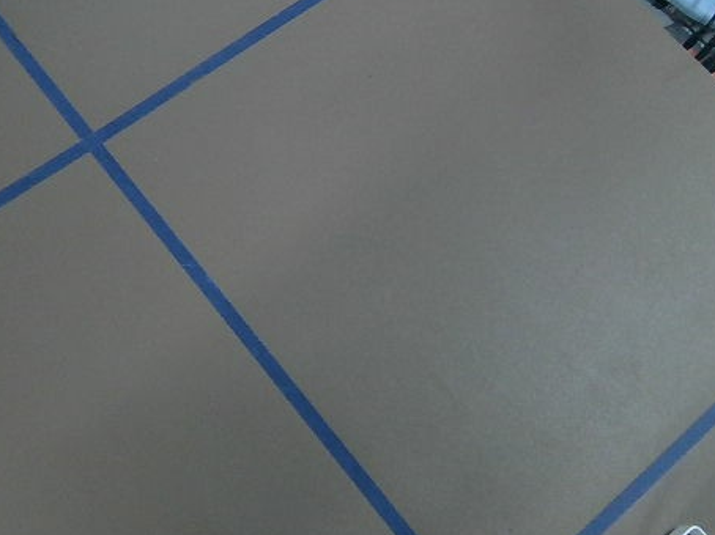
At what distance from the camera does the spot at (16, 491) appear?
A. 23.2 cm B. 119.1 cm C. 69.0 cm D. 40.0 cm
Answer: D.
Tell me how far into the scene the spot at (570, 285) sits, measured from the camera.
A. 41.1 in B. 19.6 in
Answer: B.
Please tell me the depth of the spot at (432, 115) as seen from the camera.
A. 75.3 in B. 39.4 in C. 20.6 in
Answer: C.
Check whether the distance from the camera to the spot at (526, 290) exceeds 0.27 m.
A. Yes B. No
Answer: A.
